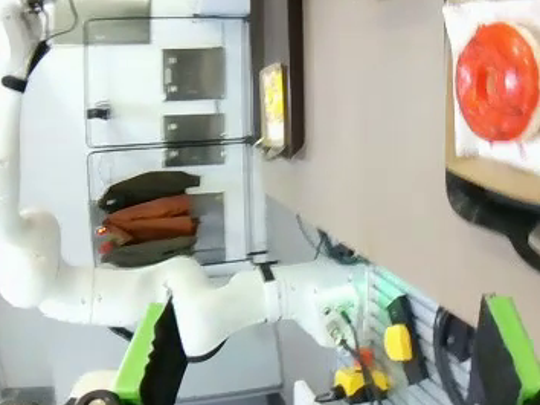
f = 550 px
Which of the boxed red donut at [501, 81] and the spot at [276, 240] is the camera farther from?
spot at [276, 240]
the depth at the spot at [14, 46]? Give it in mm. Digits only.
753
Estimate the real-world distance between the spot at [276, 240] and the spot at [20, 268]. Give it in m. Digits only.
3.499
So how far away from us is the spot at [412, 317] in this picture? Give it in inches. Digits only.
35.7
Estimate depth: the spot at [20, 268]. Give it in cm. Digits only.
88.9
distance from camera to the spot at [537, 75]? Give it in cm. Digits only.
33.2
